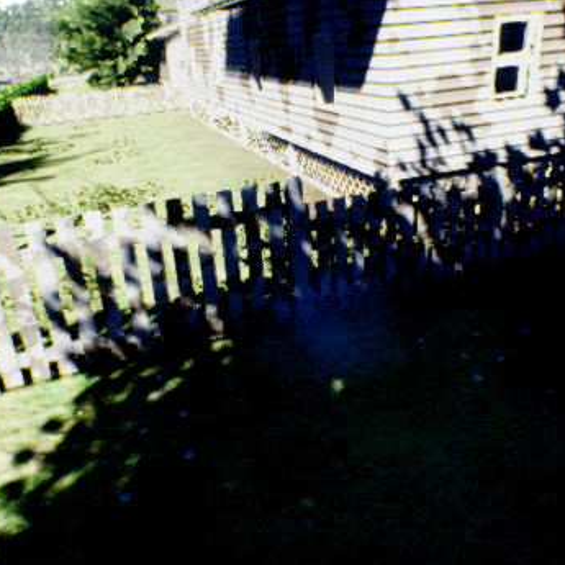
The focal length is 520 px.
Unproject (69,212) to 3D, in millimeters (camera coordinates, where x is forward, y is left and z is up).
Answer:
(12281, 5111, 1712)

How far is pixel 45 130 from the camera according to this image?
2690 centimetres

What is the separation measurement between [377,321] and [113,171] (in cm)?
1227

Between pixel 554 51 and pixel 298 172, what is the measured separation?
646cm

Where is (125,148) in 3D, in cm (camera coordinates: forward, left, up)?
(2010, 624, 534)

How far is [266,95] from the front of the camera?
14704mm

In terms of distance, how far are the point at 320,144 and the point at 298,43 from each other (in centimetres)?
244

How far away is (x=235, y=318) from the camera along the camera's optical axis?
659 centimetres

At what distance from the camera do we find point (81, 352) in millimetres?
6126

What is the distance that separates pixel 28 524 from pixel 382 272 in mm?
5678

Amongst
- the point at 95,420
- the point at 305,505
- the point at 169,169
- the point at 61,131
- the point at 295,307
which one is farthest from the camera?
the point at 61,131

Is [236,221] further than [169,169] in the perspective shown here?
No

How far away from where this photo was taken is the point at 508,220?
7.50m

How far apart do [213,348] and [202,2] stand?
17829 mm

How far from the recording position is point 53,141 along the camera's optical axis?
23.0 meters

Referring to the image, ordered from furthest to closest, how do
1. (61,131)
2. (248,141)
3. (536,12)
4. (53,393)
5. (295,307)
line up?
1. (61,131)
2. (248,141)
3. (536,12)
4. (295,307)
5. (53,393)

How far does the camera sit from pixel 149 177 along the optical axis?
15.2 metres

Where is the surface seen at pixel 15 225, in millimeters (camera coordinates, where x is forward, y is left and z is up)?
(11832, 6172, 1348)

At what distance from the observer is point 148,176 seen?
15.4 metres

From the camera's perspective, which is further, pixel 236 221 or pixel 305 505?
pixel 236 221

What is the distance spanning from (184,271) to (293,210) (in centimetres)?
149

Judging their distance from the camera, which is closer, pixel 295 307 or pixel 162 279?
pixel 162 279

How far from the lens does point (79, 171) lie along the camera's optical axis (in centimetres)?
1676
